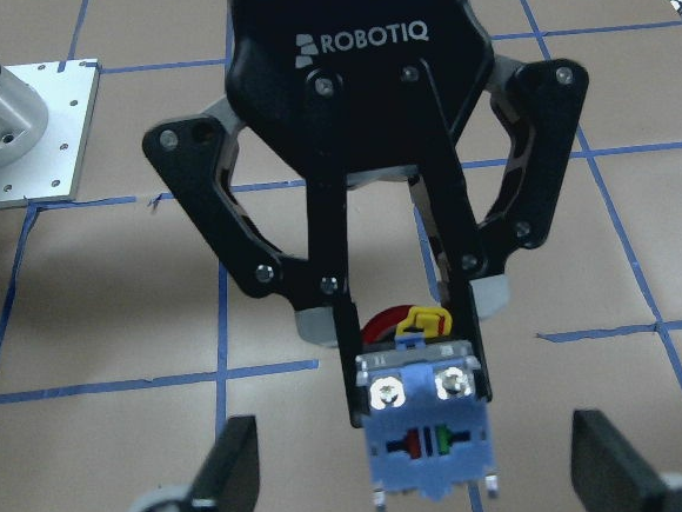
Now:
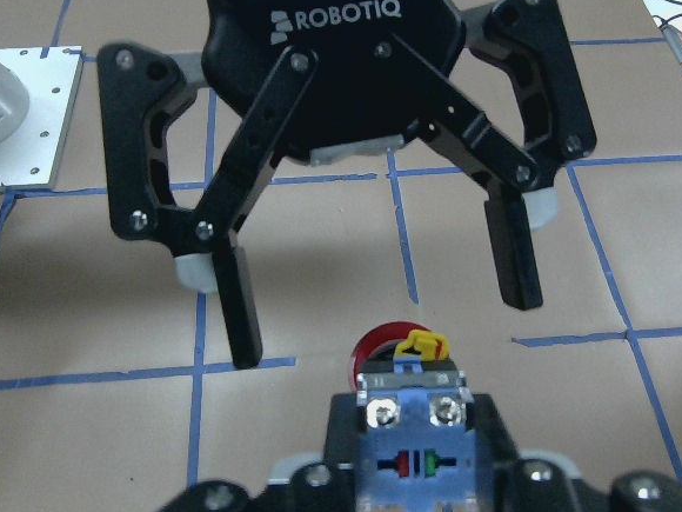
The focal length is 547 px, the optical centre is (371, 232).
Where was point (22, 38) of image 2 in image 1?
[39, 53]
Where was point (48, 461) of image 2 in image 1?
[78, 470]
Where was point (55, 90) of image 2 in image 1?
[73, 102]
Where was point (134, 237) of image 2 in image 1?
moved
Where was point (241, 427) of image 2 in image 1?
[267, 432]
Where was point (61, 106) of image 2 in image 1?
[79, 118]
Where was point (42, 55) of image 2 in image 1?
[59, 69]
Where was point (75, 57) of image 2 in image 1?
[91, 69]
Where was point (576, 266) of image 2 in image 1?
[601, 258]
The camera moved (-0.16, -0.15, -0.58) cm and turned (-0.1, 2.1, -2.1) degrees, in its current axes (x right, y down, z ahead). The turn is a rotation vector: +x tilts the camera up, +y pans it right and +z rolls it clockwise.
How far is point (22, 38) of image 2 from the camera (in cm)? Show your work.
In image 1: (39, 53)
Lens distortion: small
Without the rotation = (39, 53) rotated by (0.1, -2.1, 2.1) degrees = (18, 35)
Shift in x = 18 - 22 = -4 px, too small to triangulate
Depth by eye: about 82.1 cm
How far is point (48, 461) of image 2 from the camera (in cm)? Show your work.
In image 1: (78, 470)
Lens distortion: small
Without the rotation = (78, 470) rotated by (0.1, -2.1, 2.1) degrees = (43, 462)
Shift in x = 43 - 48 = -5 px, too small to triangulate
Depth by eye: about 52.2 cm
